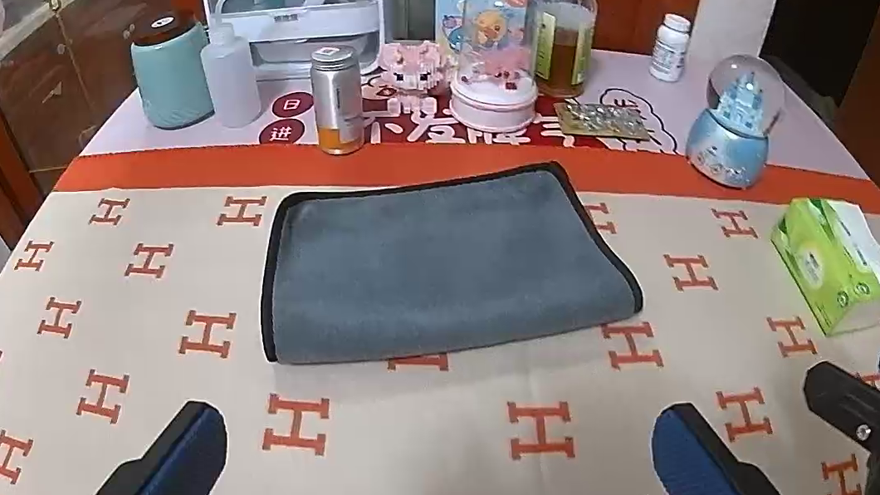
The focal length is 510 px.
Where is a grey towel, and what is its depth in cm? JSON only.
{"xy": [446, 265], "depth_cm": 43.4}
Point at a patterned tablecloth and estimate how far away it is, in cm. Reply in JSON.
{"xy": [354, 489], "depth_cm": 31.6}
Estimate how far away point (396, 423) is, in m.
0.35
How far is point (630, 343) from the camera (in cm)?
39.6
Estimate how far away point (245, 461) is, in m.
0.33
